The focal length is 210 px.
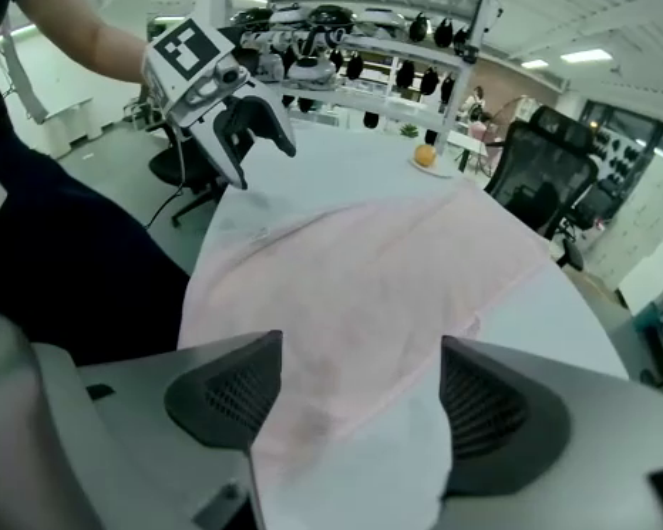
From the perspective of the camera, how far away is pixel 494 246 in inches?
13.99

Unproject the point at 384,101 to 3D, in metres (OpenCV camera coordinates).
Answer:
(0.400, -1.293, 1.371)

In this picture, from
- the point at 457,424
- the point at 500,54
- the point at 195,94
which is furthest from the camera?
the point at 500,54

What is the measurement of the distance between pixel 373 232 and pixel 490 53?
19.857 feet

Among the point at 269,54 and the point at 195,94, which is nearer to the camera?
the point at 195,94

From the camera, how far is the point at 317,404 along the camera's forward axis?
0.19 metres

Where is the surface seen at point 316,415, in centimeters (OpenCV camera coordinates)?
(-1.7, 14.1, 18.5)

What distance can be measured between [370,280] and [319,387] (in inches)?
5.78

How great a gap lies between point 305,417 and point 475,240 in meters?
0.40

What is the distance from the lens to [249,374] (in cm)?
7.4

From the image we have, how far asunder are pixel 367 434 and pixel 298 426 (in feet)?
0.21

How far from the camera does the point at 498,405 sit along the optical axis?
0.160ft

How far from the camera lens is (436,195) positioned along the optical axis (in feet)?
1.52

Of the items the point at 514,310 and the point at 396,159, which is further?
the point at 396,159

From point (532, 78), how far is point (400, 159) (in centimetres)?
564.2

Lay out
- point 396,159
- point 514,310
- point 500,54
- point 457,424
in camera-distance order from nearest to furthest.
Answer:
point 457,424
point 514,310
point 396,159
point 500,54

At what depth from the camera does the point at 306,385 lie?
0.20m

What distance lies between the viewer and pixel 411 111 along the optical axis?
4.120 feet

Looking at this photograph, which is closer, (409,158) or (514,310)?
(514,310)

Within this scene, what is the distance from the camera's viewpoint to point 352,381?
0.680 ft

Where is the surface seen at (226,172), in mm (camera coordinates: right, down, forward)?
(-118, -98, 214)

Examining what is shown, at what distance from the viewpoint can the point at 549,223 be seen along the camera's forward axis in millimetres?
748

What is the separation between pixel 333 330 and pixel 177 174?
1.23 meters
